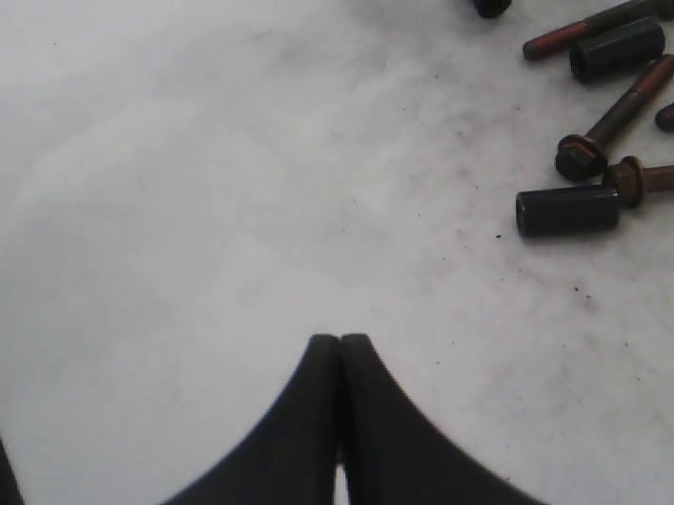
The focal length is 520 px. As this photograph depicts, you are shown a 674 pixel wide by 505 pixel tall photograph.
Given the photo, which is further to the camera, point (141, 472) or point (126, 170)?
point (126, 170)

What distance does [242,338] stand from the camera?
0.701ft

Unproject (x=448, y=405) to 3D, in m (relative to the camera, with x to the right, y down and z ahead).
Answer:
(0.040, 0.064, 0.187)

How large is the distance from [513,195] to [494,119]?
1.61 inches

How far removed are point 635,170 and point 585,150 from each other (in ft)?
0.064

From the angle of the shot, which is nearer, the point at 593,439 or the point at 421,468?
the point at 421,468

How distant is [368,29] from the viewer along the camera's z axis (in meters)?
0.280

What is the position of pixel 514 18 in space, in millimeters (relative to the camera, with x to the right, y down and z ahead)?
(90, -107, 264)

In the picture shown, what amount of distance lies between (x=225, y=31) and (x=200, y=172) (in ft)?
0.320

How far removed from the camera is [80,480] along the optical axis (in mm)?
200

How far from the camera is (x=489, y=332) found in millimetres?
195

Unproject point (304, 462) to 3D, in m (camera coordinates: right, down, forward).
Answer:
(-0.004, 0.031, 0.069)

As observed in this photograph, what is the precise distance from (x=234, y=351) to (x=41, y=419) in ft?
0.279

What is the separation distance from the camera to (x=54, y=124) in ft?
0.965

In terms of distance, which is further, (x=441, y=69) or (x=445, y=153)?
(x=441, y=69)

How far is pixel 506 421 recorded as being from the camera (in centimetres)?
18.1

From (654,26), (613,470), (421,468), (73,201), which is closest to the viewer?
(421,468)

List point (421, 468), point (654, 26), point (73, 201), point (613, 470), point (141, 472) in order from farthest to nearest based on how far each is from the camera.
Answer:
point (73, 201)
point (654, 26)
point (141, 472)
point (613, 470)
point (421, 468)

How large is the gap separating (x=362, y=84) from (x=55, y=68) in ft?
0.635

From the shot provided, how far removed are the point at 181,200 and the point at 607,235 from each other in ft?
0.620

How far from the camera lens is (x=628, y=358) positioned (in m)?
0.182

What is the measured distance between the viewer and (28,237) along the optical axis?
26.0 cm

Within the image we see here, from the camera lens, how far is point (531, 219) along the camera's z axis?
0.199 metres
